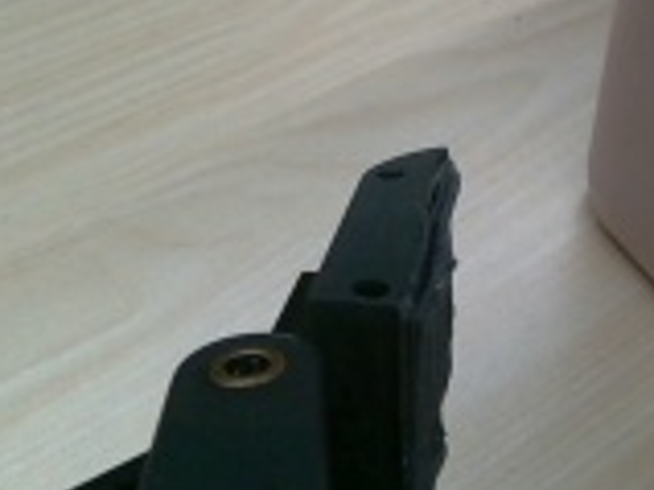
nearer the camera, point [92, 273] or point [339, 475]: point [339, 475]
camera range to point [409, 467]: 3.1 in
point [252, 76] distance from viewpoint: 10.6 in
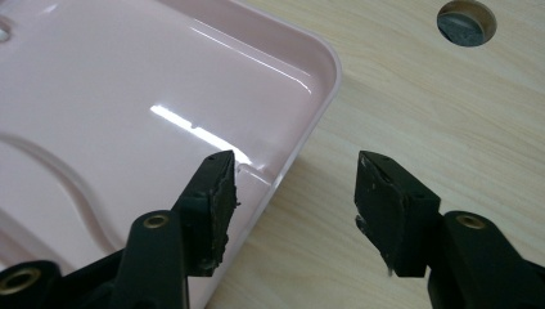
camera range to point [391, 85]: 9.4 in
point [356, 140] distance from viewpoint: 9.0 in
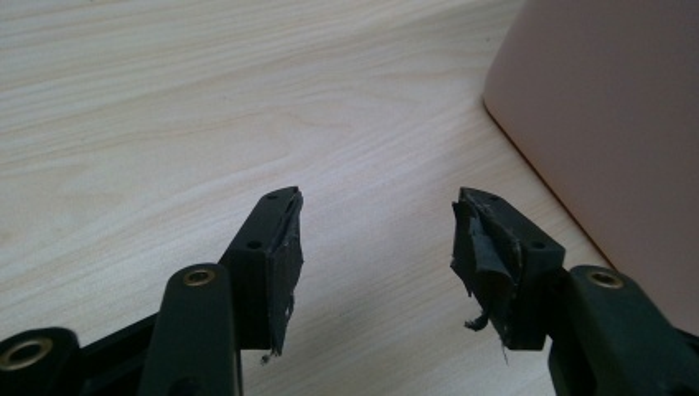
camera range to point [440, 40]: 8.2 in
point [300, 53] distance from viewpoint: 7.6 in
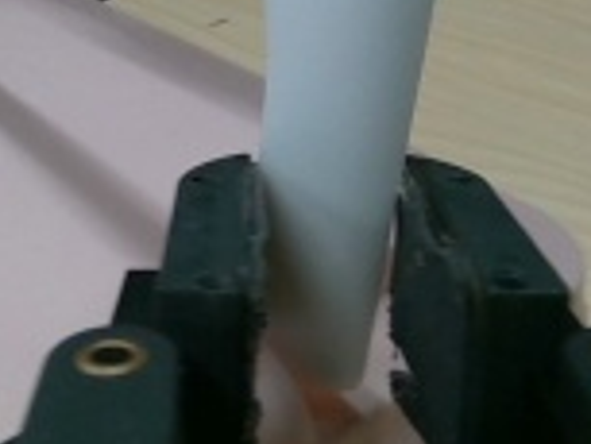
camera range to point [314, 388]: 3.9 in
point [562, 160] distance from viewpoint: 15.8 in
